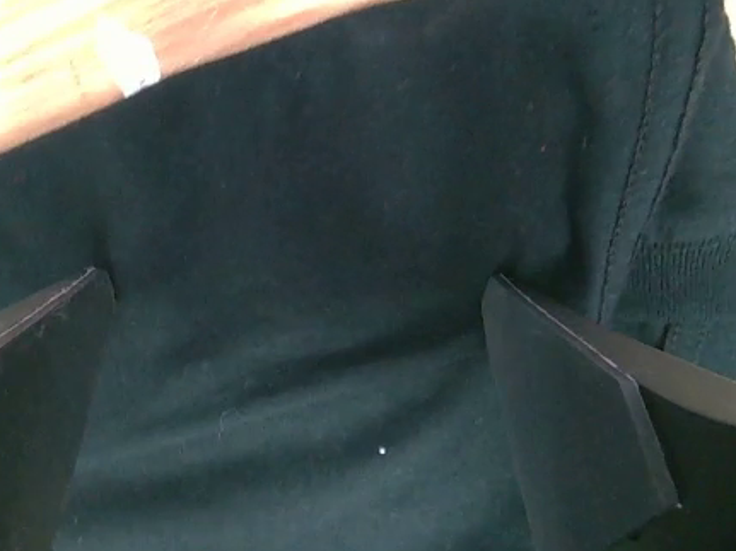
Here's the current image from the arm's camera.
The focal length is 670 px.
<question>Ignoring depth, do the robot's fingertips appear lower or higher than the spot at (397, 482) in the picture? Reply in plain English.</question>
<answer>The robot's fingertips are higher in the picture.</answer>
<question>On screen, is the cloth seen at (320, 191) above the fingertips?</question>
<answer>Yes.</answer>
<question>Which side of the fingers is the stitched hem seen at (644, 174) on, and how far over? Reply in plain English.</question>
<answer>Something like 2.7 inches right.</answer>
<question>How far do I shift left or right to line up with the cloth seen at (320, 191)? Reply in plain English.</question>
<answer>0.2 inches right, roughly.</answer>
